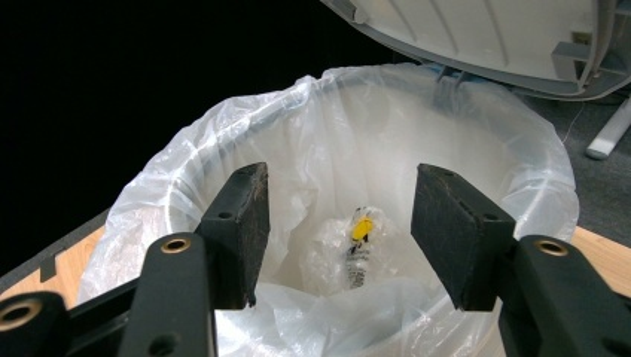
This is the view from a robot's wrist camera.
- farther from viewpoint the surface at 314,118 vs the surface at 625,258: The surface at 625,258.
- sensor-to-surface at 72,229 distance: 65.2cm.
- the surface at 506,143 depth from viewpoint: 18.1cm.
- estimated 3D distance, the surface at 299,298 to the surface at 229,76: 70.2cm.
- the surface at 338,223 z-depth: 31.0cm.
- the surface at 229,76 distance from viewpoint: 75.3cm.
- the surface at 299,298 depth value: 14.4cm.
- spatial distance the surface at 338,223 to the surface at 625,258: 32.4cm.
